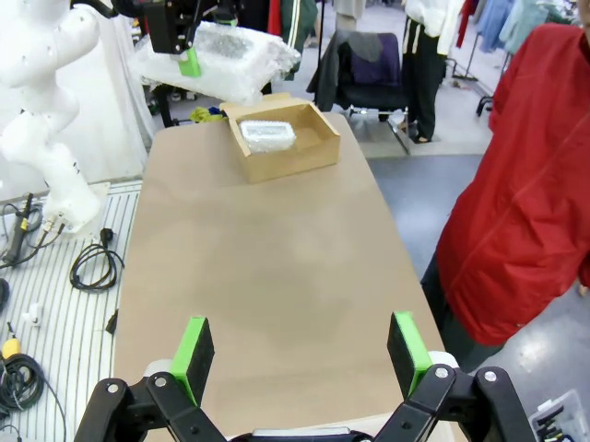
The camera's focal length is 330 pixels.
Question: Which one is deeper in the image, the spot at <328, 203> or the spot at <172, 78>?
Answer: spot at <328, 203>

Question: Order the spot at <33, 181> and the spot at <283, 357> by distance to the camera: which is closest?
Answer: spot at <283, 357>

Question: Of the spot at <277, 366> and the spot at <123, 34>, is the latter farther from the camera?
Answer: Yes.

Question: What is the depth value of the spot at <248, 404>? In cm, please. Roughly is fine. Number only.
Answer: 48

